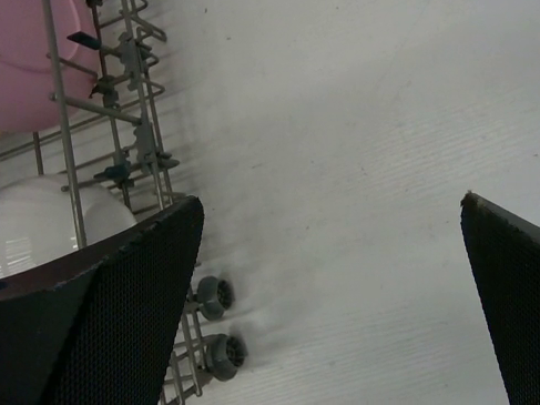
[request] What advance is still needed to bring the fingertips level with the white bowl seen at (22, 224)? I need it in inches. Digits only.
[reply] 2.2
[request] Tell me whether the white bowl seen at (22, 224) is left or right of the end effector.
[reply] left
